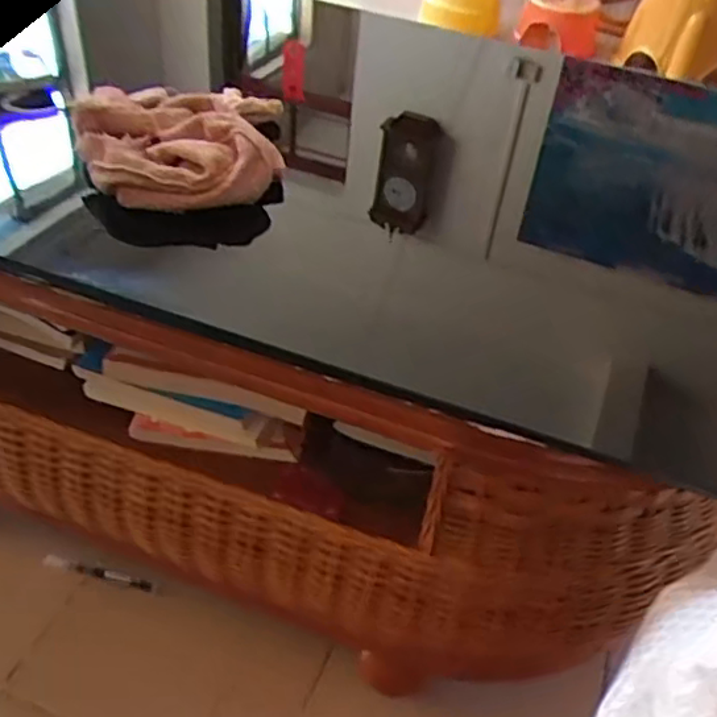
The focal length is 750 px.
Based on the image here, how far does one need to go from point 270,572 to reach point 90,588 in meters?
0.321

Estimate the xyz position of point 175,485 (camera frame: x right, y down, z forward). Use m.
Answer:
(-0.161, 0.112, 0.661)

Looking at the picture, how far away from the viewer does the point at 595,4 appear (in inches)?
94.31

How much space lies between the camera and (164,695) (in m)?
0.793

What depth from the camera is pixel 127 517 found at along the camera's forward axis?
0.700m

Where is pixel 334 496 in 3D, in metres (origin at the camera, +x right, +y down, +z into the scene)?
(-0.021, 0.118, 0.642)

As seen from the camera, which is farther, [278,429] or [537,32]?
[537,32]

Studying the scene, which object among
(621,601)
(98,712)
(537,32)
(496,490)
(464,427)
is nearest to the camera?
(464,427)

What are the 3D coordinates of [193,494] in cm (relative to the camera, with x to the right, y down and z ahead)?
(-14.5, 12.0, 65.9)

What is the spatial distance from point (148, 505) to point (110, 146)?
1.062 ft

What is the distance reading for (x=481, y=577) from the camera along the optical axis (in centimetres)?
60.6

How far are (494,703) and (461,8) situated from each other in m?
1.976

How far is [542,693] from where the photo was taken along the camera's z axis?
835mm

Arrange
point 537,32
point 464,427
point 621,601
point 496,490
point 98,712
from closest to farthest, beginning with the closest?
point 464,427, point 496,490, point 621,601, point 98,712, point 537,32

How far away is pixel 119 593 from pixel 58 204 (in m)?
1.707

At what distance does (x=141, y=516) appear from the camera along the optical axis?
693 mm

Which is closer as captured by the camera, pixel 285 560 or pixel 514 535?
pixel 514 535

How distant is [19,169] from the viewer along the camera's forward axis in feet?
7.528

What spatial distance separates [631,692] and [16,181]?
238.4 centimetres

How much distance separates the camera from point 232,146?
0.555 meters

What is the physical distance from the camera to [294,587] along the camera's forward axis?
0.664 metres

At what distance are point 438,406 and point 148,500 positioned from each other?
0.352 m

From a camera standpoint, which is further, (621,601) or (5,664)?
(5,664)
